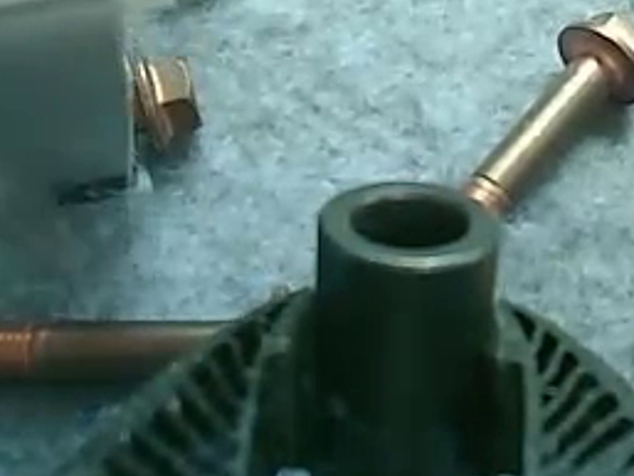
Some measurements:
distance from camera to the upright black sleeve located at x=405, y=376: 11.1 cm.
measured depth of the point at x=220, y=457: 10.2 cm.
the upright black sleeve located at x=405, y=376–the point at x=479, y=331 distance: 0.9 cm.
estimated 3D distance, the point at x=18, y=225 to the point at x=220, y=457: 11.6 cm.
the point at x=18, y=225 z distance from camera: 20.7 cm.
range to the point at x=75, y=18: 13.9 cm.
shallower of the point at x=45, y=53 and the point at x=479, y=331: The point at x=479, y=331.
